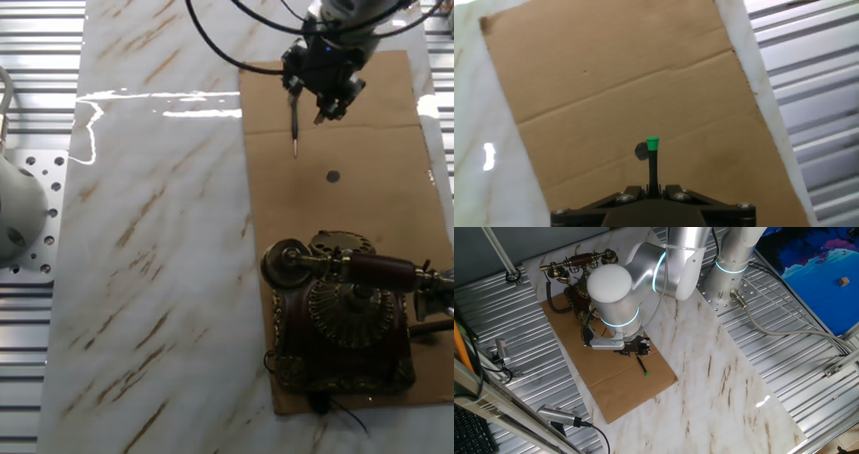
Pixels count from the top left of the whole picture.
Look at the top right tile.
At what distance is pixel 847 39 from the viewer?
37.5 centimetres

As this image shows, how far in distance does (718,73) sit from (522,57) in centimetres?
24.5

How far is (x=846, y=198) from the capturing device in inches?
14.33

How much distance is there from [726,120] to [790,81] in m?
0.10

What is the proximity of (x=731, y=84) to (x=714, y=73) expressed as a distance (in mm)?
25

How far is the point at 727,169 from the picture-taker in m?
0.35

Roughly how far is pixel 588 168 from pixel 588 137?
3.8 centimetres

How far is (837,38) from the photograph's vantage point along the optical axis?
0.37m

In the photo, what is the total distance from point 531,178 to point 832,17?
0.44 m

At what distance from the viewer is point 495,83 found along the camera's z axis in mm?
360

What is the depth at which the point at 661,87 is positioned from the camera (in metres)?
0.36

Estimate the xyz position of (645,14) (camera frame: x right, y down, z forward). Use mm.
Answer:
(-16, -123, 362)

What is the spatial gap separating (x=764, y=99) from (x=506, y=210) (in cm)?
35.0

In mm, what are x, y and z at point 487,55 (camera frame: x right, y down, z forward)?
(-215, -71, 362)

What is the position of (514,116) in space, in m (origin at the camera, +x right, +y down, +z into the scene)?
(-0.178, 0.007, 0.356)

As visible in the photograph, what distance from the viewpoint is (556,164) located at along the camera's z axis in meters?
0.35

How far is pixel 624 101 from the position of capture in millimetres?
357

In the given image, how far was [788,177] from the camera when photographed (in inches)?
14.07
